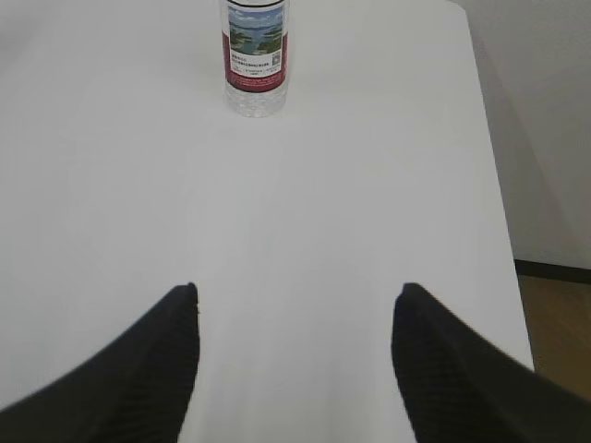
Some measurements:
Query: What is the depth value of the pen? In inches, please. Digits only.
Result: Pen not found.
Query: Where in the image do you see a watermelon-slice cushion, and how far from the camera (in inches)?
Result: Watermelon-slice cushion not visible.
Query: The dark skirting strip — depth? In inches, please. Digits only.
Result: 45.8
